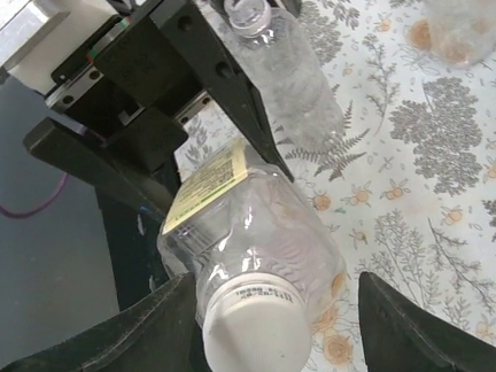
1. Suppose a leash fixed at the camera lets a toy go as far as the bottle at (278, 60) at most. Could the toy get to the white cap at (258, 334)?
yes
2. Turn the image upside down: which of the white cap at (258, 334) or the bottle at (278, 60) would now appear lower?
the bottle
